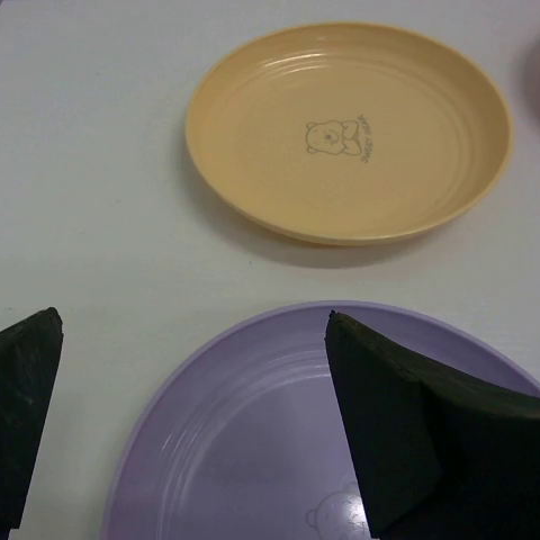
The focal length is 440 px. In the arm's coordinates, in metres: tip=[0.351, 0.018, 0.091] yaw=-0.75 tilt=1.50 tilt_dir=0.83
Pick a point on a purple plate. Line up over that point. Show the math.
Purple plate: pixel (237, 452)
Spot straight below the gripper: (216, 400)
Error right in the picture ≈ 0.009 m
Error up in the picture ≈ -0.023 m
Picture right, in the arm's axes = (cos(yaw), sin(yaw)) = (cos(-0.75), sin(-0.75)) = (0.732, -0.682)
Picture up, in the arm's axes = (-sin(yaw), cos(yaw)) = (0.682, 0.732)
Move = error right × picture right + error up × picture up = 0.009 × (0.732, -0.682) + (-0.023) × (0.682, 0.732) = (-0.009, -0.023) m
Goal = tip + move = (0.351, 0.018) + (-0.009, -0.023) = (0.342, -0.005) m
Length of the move = √((-0.009)² + (-0.023)²) = 0.025 m
Already lined up (within 0.02 m)? 0.025 ≥ 0.02, so no
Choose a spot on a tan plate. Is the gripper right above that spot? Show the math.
Tan plate: pixel (340, 132)
Spot straight below the gripper: (216, 400)
Error right in the picture ≈ 0.086 m
Error up in the picture ≈ 0.176 m
Picture right, in the arm's axes = (cos(yaw), sin(yaw)) = (cos(-0.75), sin(-0.75)) = (0.732, -0.682)
Picture up, in the arm's axes = (-sin(yaw), cos(yaw)) = (0.682, 0.732)
Move = error right × picture right + error up × picture up = 0.086 × (0.732, -0.682) + 0.176 × (0.682, 0.732) = (0.183, 0.070) m
Goal = tip + move = (0.351, 0.018) + (0.183, 0.070) = (0.534, 0.088) m
Length of the move = √(0.183² + 0.070²) = 0.196 m
Lined up (within 0.02 m)? 0.196 ≥ 0.02, so no
